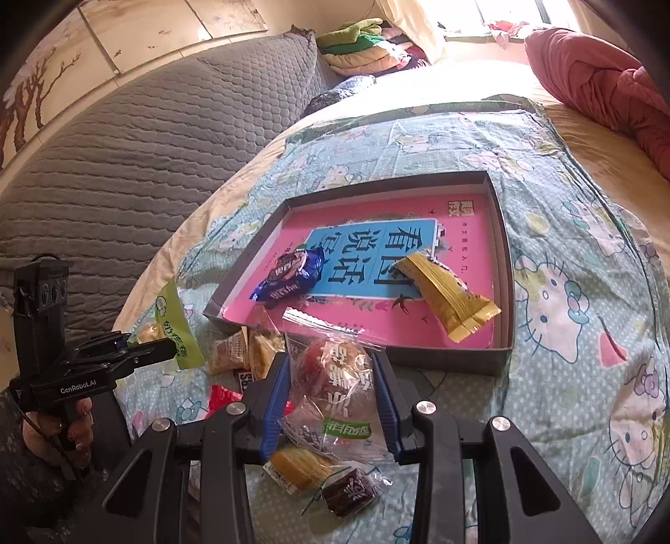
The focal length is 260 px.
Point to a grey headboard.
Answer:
(125, 167)

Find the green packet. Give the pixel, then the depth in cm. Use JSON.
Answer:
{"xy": [175, 327], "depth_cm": 18.3}

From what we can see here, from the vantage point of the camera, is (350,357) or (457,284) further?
(457,284)

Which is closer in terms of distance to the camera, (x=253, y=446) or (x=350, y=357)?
(x=253, y=446)

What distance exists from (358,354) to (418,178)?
255mm

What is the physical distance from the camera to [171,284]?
0.598 feet

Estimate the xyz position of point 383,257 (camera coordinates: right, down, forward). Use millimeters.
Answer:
(52, -35, 252)

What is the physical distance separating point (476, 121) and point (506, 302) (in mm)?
455

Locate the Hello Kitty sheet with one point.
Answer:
[565, 293]

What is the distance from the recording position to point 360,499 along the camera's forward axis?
0.113m

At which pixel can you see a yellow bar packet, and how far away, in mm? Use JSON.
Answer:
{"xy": [447, 296], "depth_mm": 155}

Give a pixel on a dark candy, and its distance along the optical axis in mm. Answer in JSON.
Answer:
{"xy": [349, 493], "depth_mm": 116}

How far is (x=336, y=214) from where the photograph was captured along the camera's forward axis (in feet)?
1.124

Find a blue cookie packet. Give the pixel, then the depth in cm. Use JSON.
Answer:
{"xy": [289, 273], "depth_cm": 25.6}

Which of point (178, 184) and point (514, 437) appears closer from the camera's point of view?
point (514, 437)

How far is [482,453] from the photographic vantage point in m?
0.061

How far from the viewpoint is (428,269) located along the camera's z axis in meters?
0.181

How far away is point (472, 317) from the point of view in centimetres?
14.5

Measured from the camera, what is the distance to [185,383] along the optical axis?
24.9cm

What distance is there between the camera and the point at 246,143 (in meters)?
0.811

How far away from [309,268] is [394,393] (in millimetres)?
189

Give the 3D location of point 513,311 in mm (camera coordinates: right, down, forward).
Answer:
(114, 11, 133)

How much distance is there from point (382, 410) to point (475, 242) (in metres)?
0.196
